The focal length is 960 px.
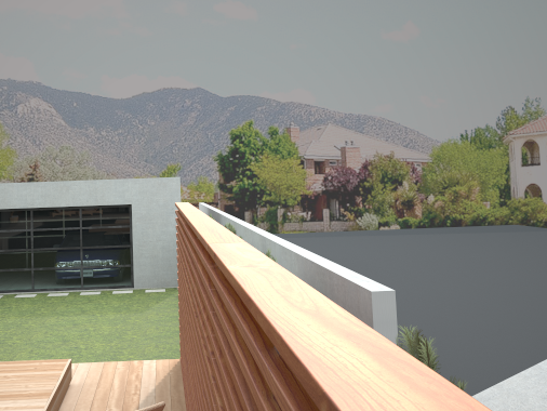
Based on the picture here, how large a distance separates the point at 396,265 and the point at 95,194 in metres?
13.3

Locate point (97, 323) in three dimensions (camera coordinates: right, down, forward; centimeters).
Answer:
(-335, 224, 1838)

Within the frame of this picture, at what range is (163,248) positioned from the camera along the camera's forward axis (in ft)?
80.7

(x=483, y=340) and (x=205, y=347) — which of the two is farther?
(x=483, y=340)

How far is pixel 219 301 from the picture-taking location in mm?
3329

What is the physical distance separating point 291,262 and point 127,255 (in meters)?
13.4

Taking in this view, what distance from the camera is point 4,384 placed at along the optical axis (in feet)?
28.2

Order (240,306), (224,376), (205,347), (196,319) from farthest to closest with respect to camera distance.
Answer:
(196,319) → (205,347) → (224,376) → (240,306)

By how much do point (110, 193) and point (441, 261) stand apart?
1505cm

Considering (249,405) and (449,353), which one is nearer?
(249,405)

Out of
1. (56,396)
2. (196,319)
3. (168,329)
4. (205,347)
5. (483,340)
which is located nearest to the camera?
(205,347)

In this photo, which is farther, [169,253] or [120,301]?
[169,253]

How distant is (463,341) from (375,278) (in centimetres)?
1139

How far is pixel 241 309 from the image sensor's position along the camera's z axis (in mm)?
2452

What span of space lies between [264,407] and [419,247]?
40897 mm

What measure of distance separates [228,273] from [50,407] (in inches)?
227

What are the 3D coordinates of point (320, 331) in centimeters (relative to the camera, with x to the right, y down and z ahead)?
(7, 19, 154)

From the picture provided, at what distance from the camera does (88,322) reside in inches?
731

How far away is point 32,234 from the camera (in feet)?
79.7

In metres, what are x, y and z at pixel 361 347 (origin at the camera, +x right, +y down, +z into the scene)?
(0.12, 0.19, 1.39)

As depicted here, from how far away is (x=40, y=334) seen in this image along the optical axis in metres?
17.2

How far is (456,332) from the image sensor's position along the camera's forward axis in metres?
19.8

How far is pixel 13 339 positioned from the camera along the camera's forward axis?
16.7 m
